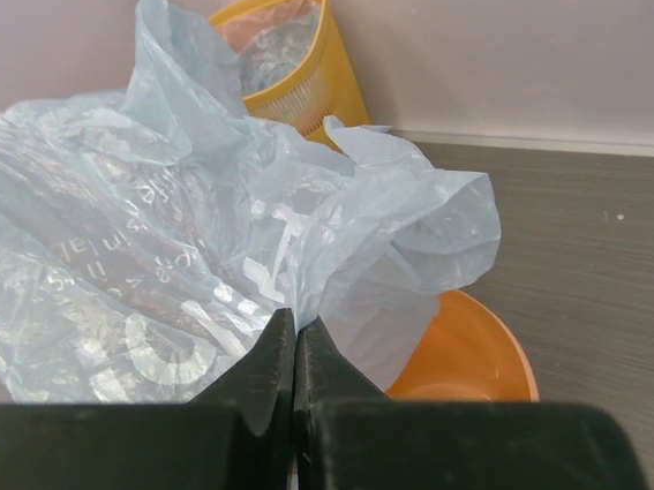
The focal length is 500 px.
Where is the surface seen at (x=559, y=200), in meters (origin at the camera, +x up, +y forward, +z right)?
(0.064, 0.729, 0.332)

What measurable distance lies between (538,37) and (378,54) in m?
0.24

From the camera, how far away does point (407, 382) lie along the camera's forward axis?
647 millimetres

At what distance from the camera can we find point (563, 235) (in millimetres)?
697

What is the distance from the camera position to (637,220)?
0.67 meters

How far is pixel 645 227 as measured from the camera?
0.66m

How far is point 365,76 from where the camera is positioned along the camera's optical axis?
864 millimetres

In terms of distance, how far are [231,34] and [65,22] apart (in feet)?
0.88

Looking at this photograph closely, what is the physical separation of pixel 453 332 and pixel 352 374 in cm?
44.8

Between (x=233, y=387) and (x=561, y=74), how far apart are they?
2.432 feet

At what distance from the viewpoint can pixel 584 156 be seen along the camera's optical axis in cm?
75.2

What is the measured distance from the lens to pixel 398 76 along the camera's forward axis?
831 mm

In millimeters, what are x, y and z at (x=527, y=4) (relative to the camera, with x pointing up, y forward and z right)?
(299, 636, 248)

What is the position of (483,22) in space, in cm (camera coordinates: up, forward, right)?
(29.7, 68.3, 20.9)

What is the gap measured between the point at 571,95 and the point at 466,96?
0.498ft

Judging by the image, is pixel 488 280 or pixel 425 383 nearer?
pixel 425 383

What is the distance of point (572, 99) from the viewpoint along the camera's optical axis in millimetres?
721

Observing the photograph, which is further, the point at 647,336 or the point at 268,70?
the point at 268,70

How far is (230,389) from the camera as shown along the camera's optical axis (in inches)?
3.37

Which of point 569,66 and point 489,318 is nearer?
point 489,318

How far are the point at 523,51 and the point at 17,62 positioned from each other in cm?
74.3

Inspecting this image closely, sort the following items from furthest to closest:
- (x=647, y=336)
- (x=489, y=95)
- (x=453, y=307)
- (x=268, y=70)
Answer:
(x=268, y=70) → (x=489, y=95) → (x=647, y=336) → (x=453, y=307)

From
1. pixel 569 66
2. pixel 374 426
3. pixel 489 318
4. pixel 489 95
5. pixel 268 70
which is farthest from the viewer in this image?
pixel 268 70
